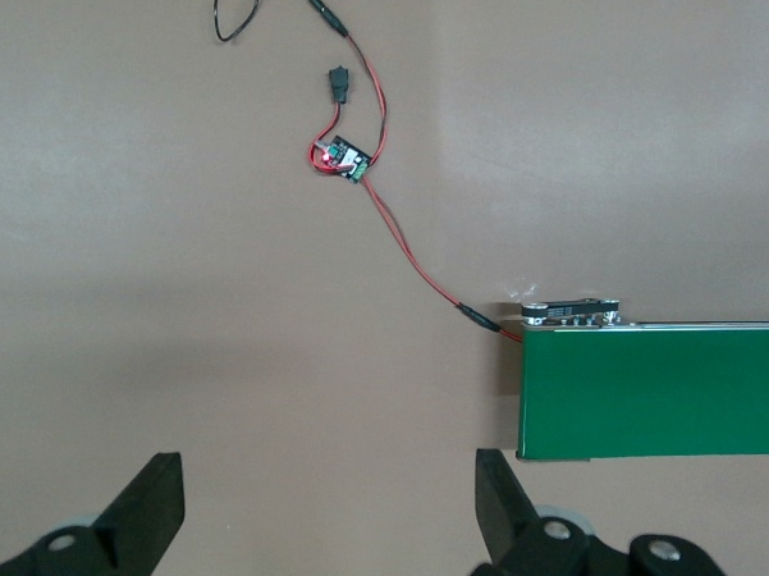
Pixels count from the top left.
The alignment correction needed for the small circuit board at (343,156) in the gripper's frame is 0.013 meters left and 0.160 meters up.
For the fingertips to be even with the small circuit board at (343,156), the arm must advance 0.415 meters.
